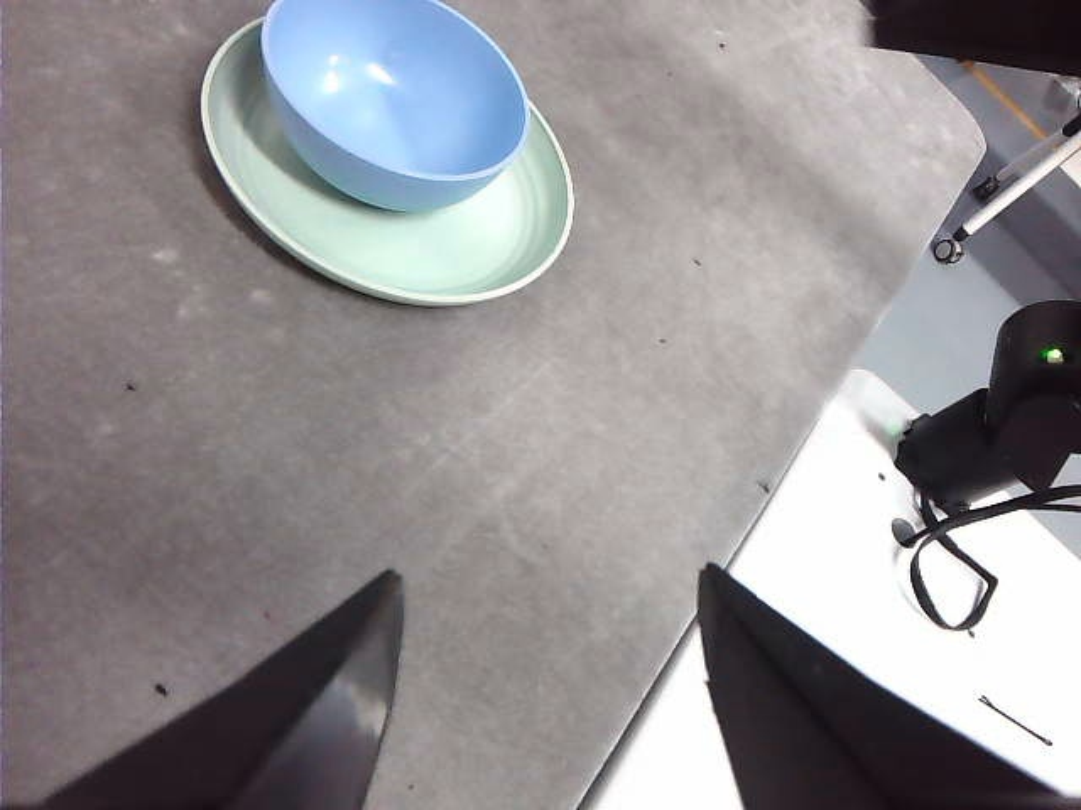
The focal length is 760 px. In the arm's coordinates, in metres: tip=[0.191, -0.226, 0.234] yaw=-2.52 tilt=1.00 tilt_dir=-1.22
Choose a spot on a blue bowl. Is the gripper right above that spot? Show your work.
Blue bowl: pixel (396, 97)
Spot straight below the gripper: (341, 780)
Offset right in the image ~ -0.025 m (measured parallel to the ground, though from here the point appears right of the landing spot)
Offset up in the image ~ 0.359 m
Image right, in the arm's axes = (cos(yaw), sin(yaw)) = (cos(-2.52), sin(-2.52)) = (-0.813, -0.582)
Image up, in the arm's axes = (-sin(yaw), cos(yaw)) = (0.582, -0.813)
Move = offset right * image right + offset up * image up = -0.025 * (-0.813, -0.582) + 0.359 * (0.582, -0.813) = (0.229, -0.277) m
Target = tip + move = (0.191, -0.226) + (0.229, -0.277) = (0.420, -0.503) m
Distance to move = sqrt(0.229**2 + (-0.277)**2) = 0.359 m
Lined up (within 0.02 m)? 0.359 >= 0.02, so no
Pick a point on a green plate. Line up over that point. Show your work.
Green plate: pixel (478, 248)
Spot straight below the gripper: (341, 780)
Offset right in the image ~ 0.033 m
Offset up in the image ~ 0.270 m
Image right, in the arm's axes = (cos(yaw), sin(yaw)) = (cos(-2.52), sin(-2.52)) = (-0.813, -0.582)
Image up, in the arm's axes = (-sin(yaw), cos(yaw)) = (0.582, -0.813)
Move = offset right * image right + offset up * image up = 0.033 * (-0.813, -0.582) + 0.270 * (0.582, -0.813) = (0.130, -0.239) m
Target = tip + move = (0.191, -0.226) + (0.130, -0.239) = (0.321, -0.465) m
Distance to move = sqrt(0.130**2 + (-0.239)**2) = 0.272 m
Lined up before the move (within 0.02 m)? 0.272 >= 0.02, so no
